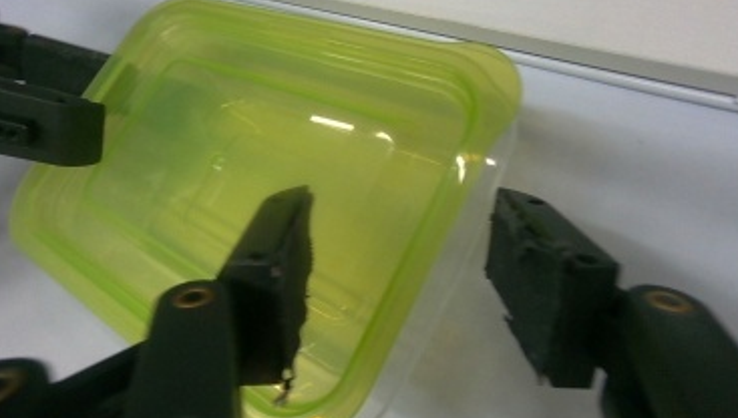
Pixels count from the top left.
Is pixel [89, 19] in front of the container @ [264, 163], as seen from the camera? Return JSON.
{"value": false}
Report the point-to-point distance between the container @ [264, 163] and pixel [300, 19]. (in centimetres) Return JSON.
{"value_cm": 6.6}
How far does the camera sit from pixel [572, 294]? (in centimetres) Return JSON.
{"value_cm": 7.1}
